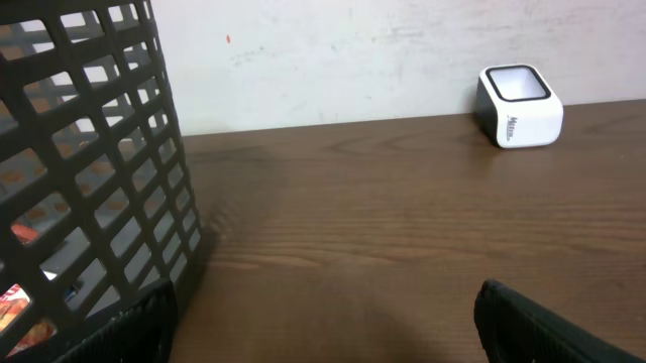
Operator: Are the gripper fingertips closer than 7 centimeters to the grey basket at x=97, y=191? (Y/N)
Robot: N.
